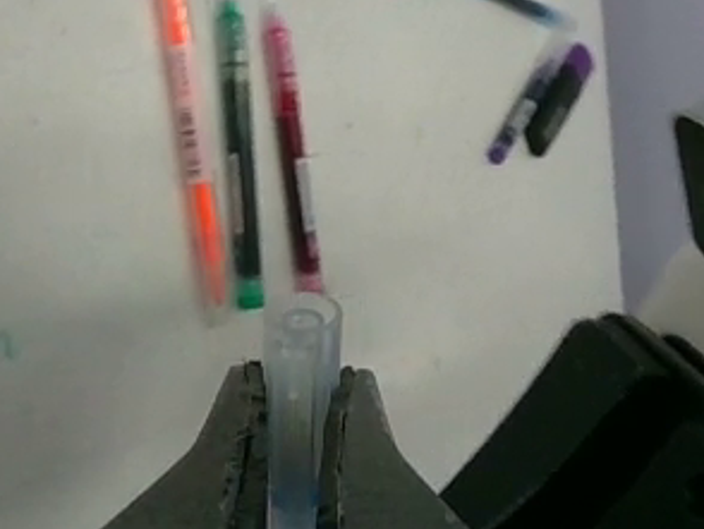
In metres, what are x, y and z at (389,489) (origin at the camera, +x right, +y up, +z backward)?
(0.004, -0.023, -0.096)

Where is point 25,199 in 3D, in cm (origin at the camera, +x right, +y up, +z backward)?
(-9.6, 1.9, -27.6)

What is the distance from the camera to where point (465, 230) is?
511 mm

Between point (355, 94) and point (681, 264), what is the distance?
0.244m

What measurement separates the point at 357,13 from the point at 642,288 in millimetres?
441

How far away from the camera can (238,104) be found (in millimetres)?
348

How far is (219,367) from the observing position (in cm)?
34.5

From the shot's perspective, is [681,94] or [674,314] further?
[681,94]

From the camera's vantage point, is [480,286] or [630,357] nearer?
[630,357]

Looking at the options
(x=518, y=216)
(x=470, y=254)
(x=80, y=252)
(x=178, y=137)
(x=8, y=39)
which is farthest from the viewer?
(x=518, y=216)

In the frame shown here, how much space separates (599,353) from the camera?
0.190 meters

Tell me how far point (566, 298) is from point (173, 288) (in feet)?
1.208

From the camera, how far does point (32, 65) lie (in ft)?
0.912

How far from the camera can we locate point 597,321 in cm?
19.6

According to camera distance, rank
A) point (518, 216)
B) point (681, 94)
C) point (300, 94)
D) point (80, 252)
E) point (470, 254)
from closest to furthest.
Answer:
point (80, 252) < point (300, 94) < point (470, 254) < point (518, 216) < point (681, 94)

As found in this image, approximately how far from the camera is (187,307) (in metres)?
0.332

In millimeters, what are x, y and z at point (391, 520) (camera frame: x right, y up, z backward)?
(4, -24, -88)

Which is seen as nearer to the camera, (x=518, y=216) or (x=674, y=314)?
(x=674, y=314)

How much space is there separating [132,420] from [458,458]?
0.233m

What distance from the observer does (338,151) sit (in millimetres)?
411

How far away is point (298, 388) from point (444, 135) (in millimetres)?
378

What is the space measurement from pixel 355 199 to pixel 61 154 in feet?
0.533

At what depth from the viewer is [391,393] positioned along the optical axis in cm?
44.4
